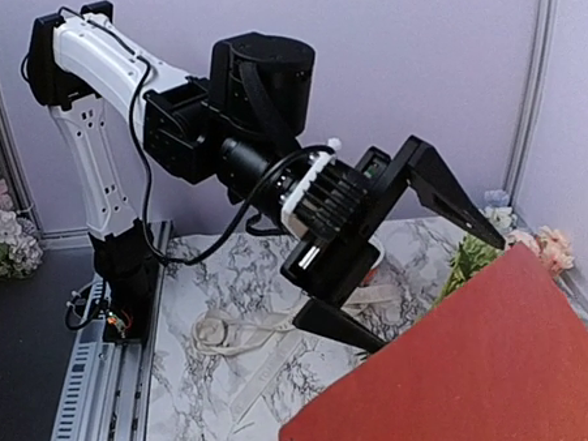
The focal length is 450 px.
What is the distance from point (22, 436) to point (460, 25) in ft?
3.137

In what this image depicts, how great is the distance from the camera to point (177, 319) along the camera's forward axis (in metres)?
0.653

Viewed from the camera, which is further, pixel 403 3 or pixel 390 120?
pixel 390 120

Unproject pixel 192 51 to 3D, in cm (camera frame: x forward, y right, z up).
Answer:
(70.1, -16.6, 28.2)

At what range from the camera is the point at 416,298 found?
68.9 cm

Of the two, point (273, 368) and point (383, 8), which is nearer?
point (273, 368)

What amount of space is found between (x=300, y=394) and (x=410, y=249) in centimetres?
36.2

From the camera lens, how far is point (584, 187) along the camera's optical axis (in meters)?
0.692

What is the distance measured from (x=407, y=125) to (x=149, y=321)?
0.583 meters

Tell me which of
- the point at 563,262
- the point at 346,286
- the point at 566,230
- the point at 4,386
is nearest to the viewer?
the point at 346,286

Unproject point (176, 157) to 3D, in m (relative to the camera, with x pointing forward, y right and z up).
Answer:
(0.347, -0.093, 0.051)

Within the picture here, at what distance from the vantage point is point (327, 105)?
0.790 m

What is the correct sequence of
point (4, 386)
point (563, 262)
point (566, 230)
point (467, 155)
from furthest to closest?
point (467, 155), point (566, 230), point (563, 262), point (4, 386)

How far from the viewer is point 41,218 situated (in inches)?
32.30

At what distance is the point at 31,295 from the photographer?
2.263 feet

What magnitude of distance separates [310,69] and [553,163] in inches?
27.84

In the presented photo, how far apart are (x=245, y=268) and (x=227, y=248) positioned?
6.6 centimetres

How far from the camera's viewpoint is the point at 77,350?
1.945 feet

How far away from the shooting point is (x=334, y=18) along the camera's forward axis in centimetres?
70.6

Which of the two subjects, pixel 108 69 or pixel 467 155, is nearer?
pixel 108 69

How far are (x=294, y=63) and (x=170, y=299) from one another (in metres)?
0.516

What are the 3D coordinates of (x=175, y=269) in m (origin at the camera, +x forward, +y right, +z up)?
(0.752, -0.204, -0.083)

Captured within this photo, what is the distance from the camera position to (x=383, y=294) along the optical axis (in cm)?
70.0
